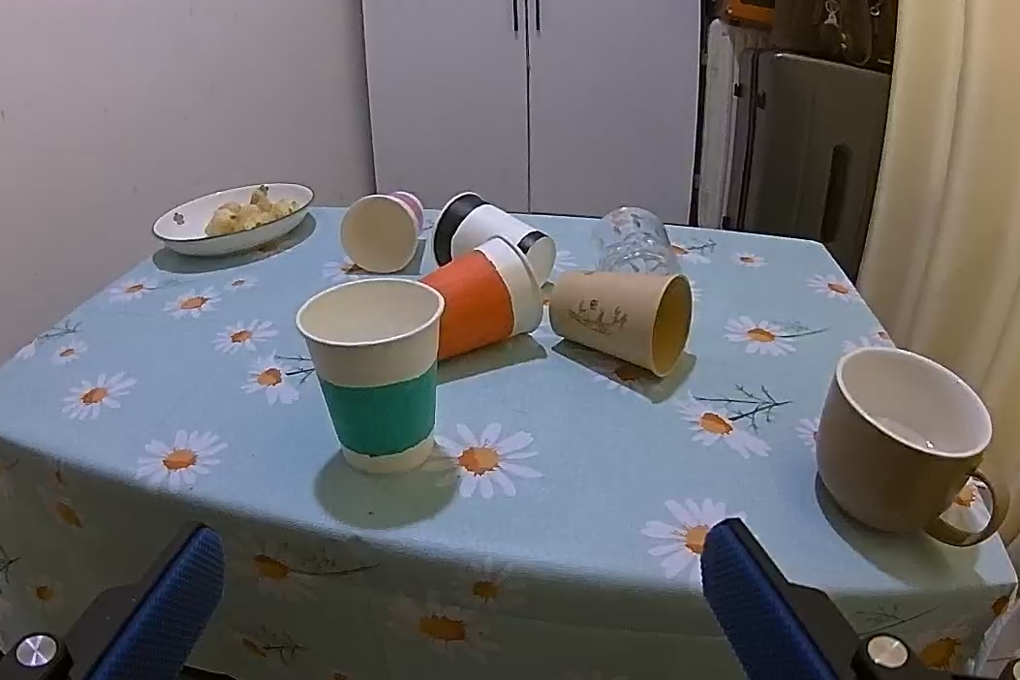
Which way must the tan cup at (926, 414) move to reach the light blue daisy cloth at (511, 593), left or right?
left

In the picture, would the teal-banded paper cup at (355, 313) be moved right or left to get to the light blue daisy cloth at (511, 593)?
right

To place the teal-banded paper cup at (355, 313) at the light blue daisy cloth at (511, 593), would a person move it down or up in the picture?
down

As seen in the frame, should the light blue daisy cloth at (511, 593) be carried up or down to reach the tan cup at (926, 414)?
up

